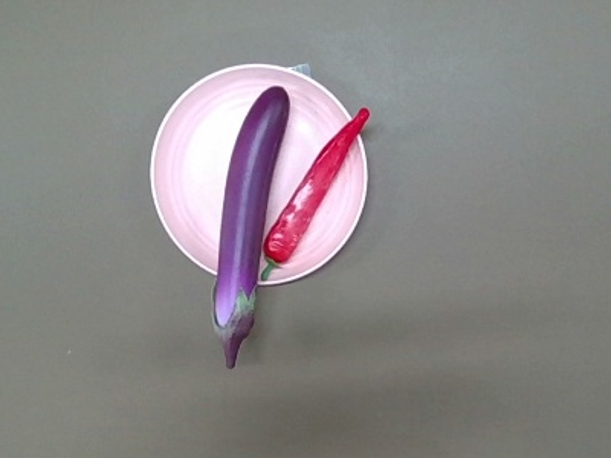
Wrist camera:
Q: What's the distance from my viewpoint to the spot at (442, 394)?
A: Roughly 57.3 centimetres.
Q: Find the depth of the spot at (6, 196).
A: Roughly 59.1 centimetres.
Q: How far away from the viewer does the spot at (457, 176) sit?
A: Roughly 56.1 centimetres.
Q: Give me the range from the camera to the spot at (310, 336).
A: Roughly 58.0 centimetres.
